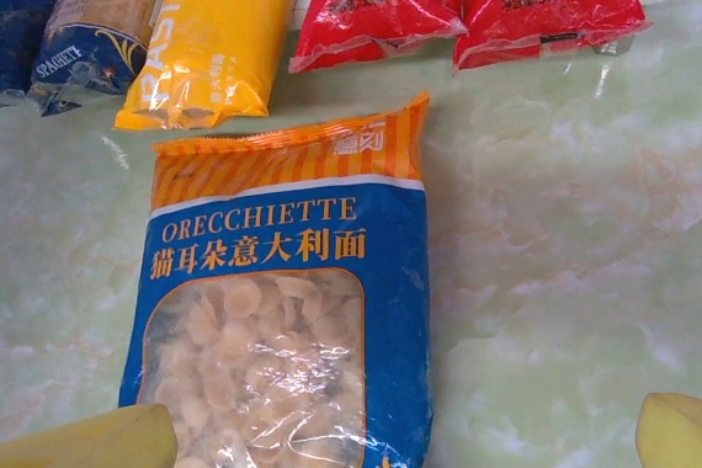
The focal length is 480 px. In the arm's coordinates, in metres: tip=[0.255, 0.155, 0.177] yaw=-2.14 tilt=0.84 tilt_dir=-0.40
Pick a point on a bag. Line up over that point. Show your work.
Bag: at (278, 341)
Going straight down, the gripper lands at: (469, 427)
Gap right in the picture ≈ -0.085 m
Gap up in the picture ≈ 0.040 m
Picture right, in the arm's axes = (cos(yaw), sin(yaw)) = (cos(-2.14), sin(-2.14)) = (-0.539, -0.842)
Picture up, in the arm's axes = (-sin(yaw), cos(yaw)) = (0.842, -0.539)
Move = gap right * picture right + gap up * picture up = -0.085 * (-0.539, -0.842) + 0.040 * (0.842, -0.539) = (0.079, 0.050) m
New position = tip + move = (0.255, 0.155) + (0.079, 0.050) = (0.334, 0.205) m
Distance to move = sqrt(0.079^2 + 0.050^2) = 0.093 m
Lined up before moving (within 0.02 m)? 0.093 >= 0.02, so no
